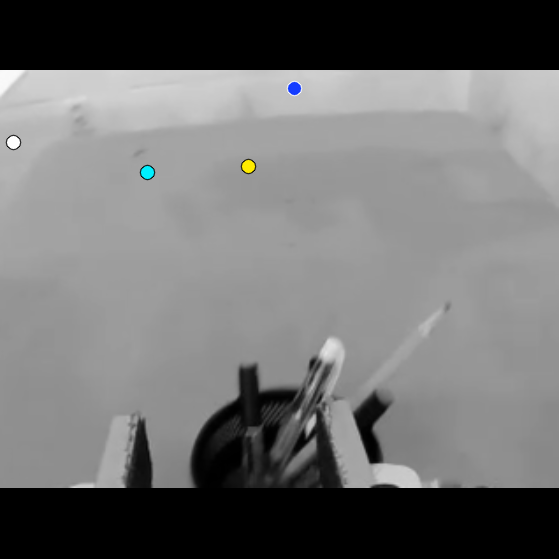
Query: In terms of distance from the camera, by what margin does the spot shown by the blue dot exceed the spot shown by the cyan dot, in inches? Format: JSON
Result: {"result_in": 37.5}
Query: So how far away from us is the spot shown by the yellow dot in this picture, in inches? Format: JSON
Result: {"result_in": 25.4}
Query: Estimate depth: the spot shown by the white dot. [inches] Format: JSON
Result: {"result_in": 64.1}
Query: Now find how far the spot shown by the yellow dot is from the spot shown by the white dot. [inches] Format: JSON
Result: {"result_in": 50.8}
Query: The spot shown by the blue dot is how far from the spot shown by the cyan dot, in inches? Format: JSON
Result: {"result_in": 41.8}
